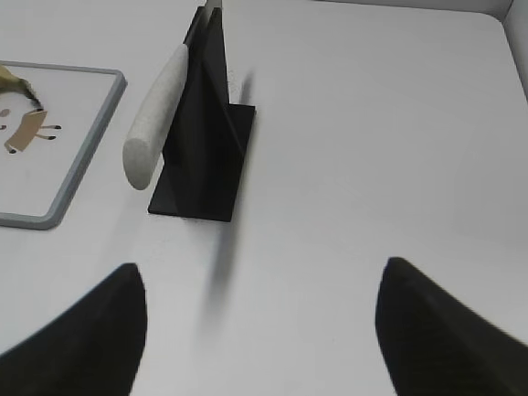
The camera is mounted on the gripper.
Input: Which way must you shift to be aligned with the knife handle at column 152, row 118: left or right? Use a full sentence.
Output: To reach the knife handle at column 152, row 118, the hand has to go left.
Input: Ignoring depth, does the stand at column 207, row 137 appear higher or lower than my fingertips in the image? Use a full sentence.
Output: The stand at column 207, row 137 is higher in the image.
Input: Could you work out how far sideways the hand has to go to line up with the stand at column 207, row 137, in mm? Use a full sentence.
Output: The side-to-side move that centers the gripper on the stand at column 207, row 137 is 46mm to the left.
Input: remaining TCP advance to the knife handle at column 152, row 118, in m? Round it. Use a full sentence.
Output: Along the tool axis, the knife handle at column 152, row 118 sits beyond the tool tip by 0.18m.
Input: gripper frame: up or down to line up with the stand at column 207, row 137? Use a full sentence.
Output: In the tool frame, pointing straight at the stand at column 207, row 137 requires the gripper to move down.
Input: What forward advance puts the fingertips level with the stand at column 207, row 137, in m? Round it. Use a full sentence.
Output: The axial distance from the jaws to the stand at column 207, row 137 is 0.30m.
